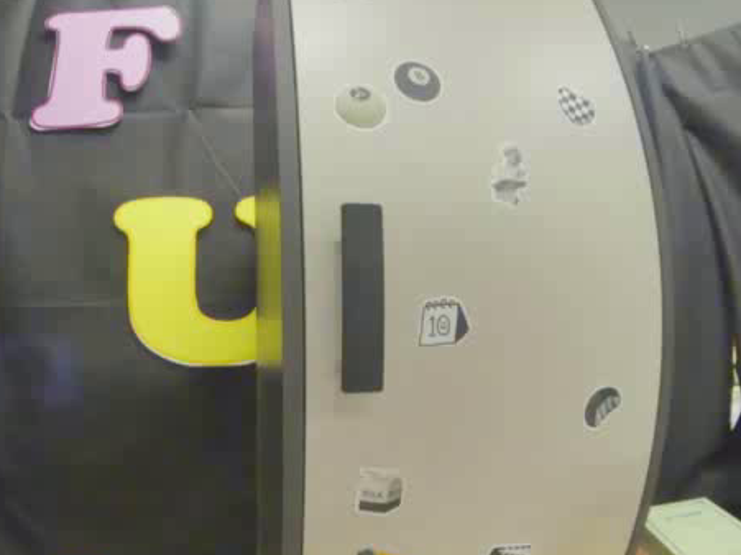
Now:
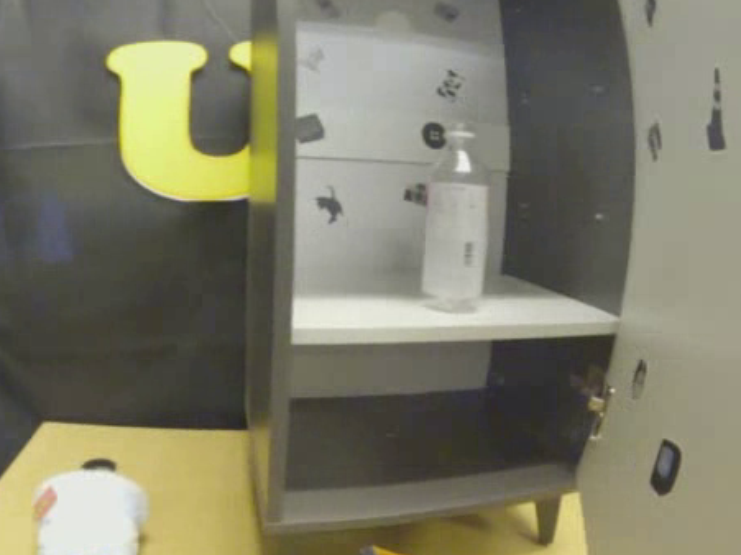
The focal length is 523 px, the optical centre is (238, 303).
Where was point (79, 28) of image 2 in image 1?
[86, 178]
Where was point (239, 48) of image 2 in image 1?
[244, 204]
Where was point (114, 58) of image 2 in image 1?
[120, 214]
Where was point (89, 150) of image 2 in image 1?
[98, 312]
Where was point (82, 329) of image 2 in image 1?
[92, 482]
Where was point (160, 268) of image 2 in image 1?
[169, 426]
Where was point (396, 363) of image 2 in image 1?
hidden
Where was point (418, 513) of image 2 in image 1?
out of view
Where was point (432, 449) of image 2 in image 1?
out of view
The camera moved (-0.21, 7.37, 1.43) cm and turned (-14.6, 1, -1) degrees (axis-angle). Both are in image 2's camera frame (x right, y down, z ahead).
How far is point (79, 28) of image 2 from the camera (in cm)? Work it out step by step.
Same point in image 1: (86, 178)
Lens distortion: too large to triangulate
Depth by eye ≈ 75.9 cm
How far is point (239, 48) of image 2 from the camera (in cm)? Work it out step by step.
Same point in image 1: (244, 204)
Lens distortion: too large to triangulate
Depth by eye ≈ 77.8 cm
